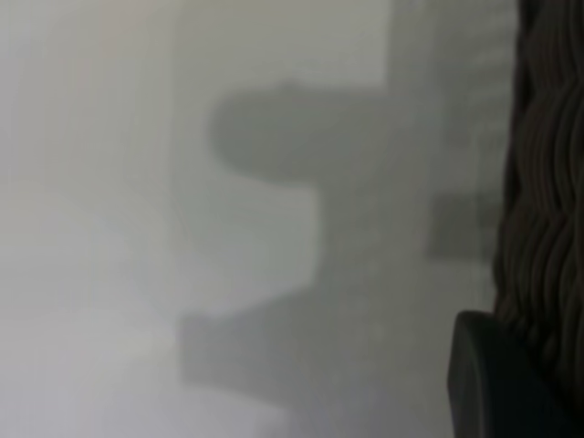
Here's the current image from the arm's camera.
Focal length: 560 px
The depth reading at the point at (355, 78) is 18.5 cm.
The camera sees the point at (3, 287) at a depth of 20.2 cm.
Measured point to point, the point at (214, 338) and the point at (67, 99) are 9.7 cm apart.
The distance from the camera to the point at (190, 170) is 19.3 cm.
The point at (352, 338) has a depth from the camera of 19.4 cm.
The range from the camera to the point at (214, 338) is 19.7 cm.
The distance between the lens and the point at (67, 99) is 19.3 cm.
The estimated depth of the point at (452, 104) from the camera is 18.4 cm.
